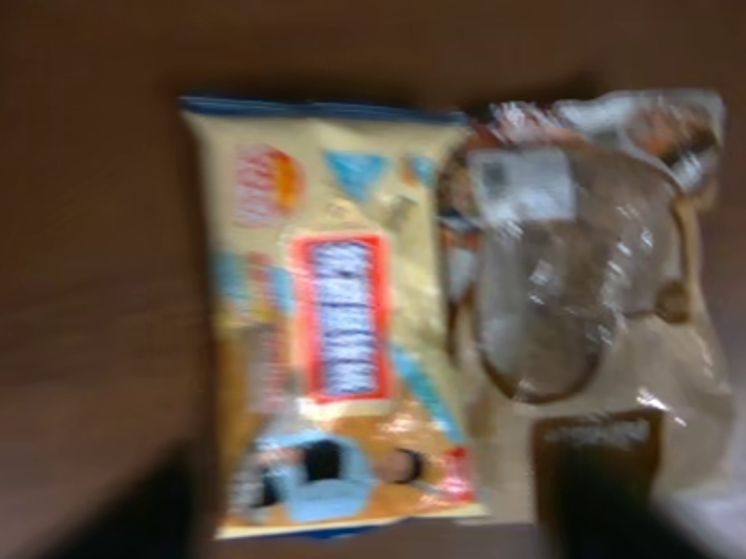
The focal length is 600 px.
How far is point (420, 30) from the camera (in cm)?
33.6
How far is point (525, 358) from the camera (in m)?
0.312
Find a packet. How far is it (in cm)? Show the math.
Position in the image: (345, 442)
Edge pixels: (323, 103), (350, 526)
Size in pixels = √((350 − 323)² + (526 − 103)²) = 424 px
Physical size ≈ 21.0 cm
Depth = focal length × physical size / size in pixels = 600 × 21.0 / 424 = 29.7 cm
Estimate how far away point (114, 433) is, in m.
0.311
